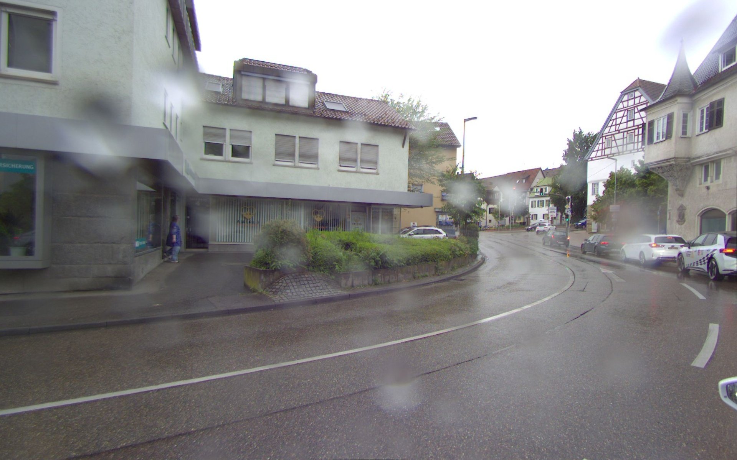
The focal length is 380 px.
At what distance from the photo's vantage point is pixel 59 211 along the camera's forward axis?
325 inches

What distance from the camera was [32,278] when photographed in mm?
8092

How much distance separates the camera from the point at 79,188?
835 centimetres

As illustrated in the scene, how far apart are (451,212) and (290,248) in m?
11.7

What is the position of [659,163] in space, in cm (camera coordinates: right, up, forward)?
(1797, 417, 2359)

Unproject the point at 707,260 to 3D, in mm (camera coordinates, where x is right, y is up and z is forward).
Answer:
(10760, -868, 12095)

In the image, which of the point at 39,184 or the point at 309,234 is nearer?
the point at 39,184

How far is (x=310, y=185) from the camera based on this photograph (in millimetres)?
18361

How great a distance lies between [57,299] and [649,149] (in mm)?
29902

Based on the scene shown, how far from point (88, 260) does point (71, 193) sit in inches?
56.9

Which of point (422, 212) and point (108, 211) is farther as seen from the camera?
point (422, 212)

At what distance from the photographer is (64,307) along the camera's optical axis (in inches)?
326

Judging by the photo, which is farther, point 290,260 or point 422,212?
point 422,212

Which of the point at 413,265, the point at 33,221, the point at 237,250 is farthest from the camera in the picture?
the point at 237,250

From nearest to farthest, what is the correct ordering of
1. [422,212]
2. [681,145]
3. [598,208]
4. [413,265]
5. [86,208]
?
[86,208] → [413,265] → [681,145] → [422,212] → [598,208]

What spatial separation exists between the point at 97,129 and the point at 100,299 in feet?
11.2

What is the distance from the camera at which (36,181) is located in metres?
7.75

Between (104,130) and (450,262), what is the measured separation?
11.8 metres

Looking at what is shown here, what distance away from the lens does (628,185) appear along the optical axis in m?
40.6

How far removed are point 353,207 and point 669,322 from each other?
52.0ft

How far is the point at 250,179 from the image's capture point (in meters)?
17.4

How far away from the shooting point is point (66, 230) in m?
8.29

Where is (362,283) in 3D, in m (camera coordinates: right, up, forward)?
(-0.26, -1.36, 10.58)
